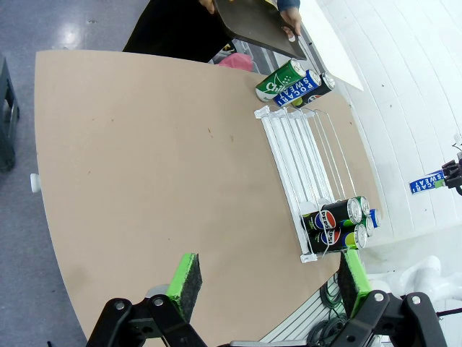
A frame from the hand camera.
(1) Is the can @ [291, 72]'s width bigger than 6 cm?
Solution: no
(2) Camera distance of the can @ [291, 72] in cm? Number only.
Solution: 55.1
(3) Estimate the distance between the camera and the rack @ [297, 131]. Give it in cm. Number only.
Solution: 70.7
